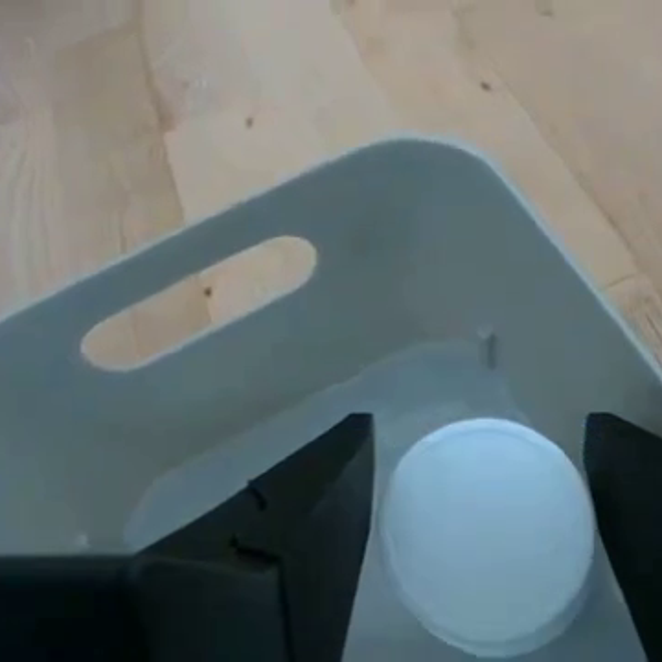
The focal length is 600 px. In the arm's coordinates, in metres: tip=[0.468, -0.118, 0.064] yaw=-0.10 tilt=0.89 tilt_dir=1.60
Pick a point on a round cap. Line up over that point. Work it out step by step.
Round cap: at (486, 482)
Where the gripper would land: (477, 434)
Offset right in the image ~ 0.001 m
Offset up in the image ~ -0.013 m
Image right, in the arm's axes = (cos(yaw), sin(yaw)) = (cos(-0.10), sin(-0.10)) = (0.995, -0.100)
Image up, in the arm's axes = (-sin(yaw), cos(yaw)) = (0.100, 0.995)
Move = offset right * image right + offset up * image up = 0.001 * (0.995, -0.100) + (-0.013) * (0.100, 0.995) = (0.000, -0.013) m
Target = tip + move = (0.468, -0.118) + (0.000, -0.013) = (0.468, -0.131) m
Distance to move = sqrt(0.000**2 + (-0.013)**2) = 0.013 m
Lined up before the move (within 0.02 m)? 0.013 < 0.02, so yes
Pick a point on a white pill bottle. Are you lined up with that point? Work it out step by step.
White pill bottle: at (486, 536)
Where the gripper would land: (477, 434)
Offset right in the image ~ 0.001 m
Offset up in the image ~ -0.020 m
Image right, in the arm's axes = (cos(yaw), sin(yaw)) = (cos(-0.10), sin(-0.10)) = (0.995, -0.100)
Image up, in the arm's axes = (-sin(yaw), cos(yaw)) = (0.100, 0.995)
Move = offset right * image right + offset up * image up = 0.001 * (0.995, -0.100) + (-0.020) * (0.100, 0.995) = (-0.001, -0.020) m
Target = tip + move = (0.468, -0.118) + (-0.001, -0.020) = (0.467, -0.138) m
Distance to move = sqrt((-0.001)**2 + (-0.020)**2) = 0.02002 m
Lined up (within 0.02 m)? 0.02002 >= 0.02, so no
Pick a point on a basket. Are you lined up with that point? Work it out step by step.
Basket: at (52, 423)
Where the gripper would land: (477, 434)
Offset right in the image ~ -0.102 m
Offset up in the image ~ 0.013 m
Image right, in the arm's axes = (cos(yaw), sin(yaw)) = (cos(-0.10), sin(-0.10)) = (0.995, -0.100)
Image up, in the arm's axes = (-sin(yaw), cos(yaw)) = (0.100, 0.995)
Move = offset right * image right + offset up * image up = -0.102 * (0.995, -0.100) + 0.013 * (0.100, 0.995) = (-0.100, 0.023) m
Target = tip + move = (0.468, -0.118) + (-0.100, 0.023) = (0.368, -0.095) m
Distance to move = sqrt((-0.100)**2 + 0.023**2) = 0.103 m
Lined up (within 0.02 m)? 0.103 >= 0.02, so no
